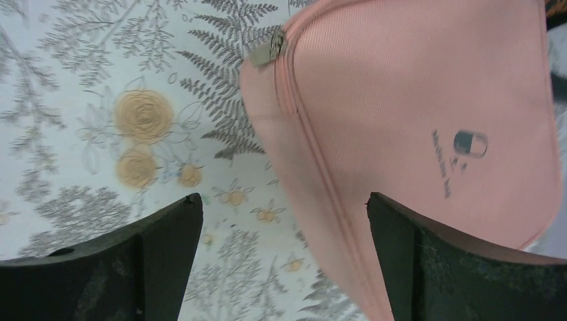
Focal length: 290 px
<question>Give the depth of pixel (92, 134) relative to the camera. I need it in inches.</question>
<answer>Its depth is about 8.2 inches.</answer>
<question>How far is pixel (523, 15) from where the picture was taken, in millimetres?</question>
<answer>Somewhere near 217 millimetres.</answer>
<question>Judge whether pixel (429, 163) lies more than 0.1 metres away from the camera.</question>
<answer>Yes.</answer>
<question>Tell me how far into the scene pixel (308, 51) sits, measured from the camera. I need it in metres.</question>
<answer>That's 0.158 metres.</answer>
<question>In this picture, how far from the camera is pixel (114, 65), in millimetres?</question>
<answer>Pixel (114, 65) sits about 206 millimetres away.</answer>
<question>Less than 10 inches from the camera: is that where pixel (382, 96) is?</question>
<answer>Yes.</answer>
